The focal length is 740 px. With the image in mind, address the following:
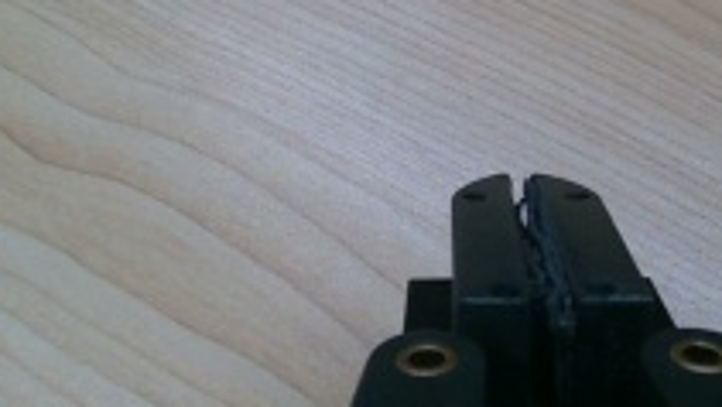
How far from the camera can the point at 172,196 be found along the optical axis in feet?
0.537

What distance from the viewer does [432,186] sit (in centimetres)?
15.7

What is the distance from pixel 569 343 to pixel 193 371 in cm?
9.0

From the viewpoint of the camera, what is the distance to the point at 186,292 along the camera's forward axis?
0.153 m

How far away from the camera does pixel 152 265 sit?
15.6 centimetres

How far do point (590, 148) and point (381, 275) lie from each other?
53mm

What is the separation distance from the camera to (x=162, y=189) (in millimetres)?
164

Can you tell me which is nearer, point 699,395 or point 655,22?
point 699,395

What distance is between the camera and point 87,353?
0.491 ft

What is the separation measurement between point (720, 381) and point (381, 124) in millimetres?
111

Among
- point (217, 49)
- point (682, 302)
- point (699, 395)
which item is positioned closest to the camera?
point (699, 395)

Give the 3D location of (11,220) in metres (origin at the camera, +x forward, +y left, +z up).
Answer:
(0.166, 0.072, -0.003)

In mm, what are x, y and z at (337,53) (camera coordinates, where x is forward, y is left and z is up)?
(176, 5, 36)

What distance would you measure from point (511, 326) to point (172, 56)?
0.129 metres

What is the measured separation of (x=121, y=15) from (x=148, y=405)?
97 millimetres

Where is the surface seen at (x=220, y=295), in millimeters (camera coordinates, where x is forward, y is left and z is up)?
(152, 27, -18)

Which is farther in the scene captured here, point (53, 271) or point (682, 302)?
point (53, 271)

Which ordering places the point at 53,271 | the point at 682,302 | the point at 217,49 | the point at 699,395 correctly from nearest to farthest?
the point at 699,395
the point at 682,302
the point at 53,271
the point at 217,49

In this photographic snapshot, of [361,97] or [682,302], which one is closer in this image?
[682,302]

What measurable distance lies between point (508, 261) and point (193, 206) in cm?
9.3

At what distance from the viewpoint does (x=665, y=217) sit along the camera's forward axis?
0.483 feet

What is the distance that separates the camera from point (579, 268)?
7.9 cm

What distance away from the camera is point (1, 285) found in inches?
6.24
